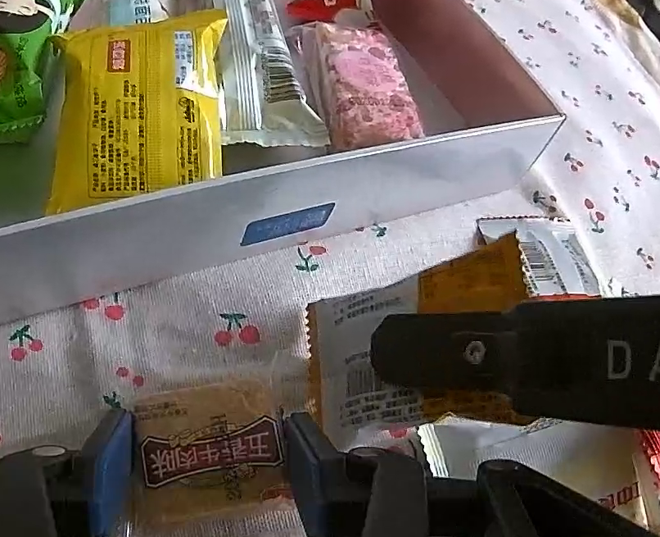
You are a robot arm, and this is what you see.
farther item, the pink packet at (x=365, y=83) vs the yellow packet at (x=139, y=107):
The pink packet
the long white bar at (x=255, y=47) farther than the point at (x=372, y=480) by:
12.0 cm
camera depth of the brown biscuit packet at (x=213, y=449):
14.4 cm
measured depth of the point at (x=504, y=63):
25.2 cm
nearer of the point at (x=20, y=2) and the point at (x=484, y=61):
The point at (x=20, y=2)
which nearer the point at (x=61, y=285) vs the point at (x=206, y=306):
The point at (x=61, y=285)
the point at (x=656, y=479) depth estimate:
17.6 cm
